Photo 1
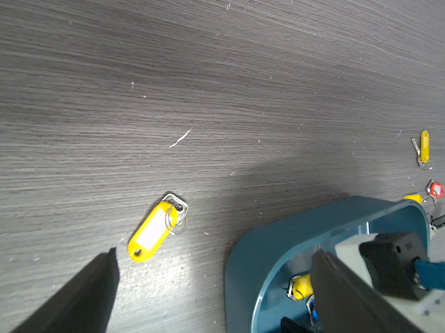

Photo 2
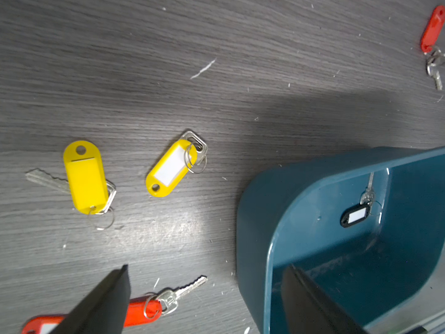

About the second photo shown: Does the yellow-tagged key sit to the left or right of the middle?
Left.
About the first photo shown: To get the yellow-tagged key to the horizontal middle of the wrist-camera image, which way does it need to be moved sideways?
Right.
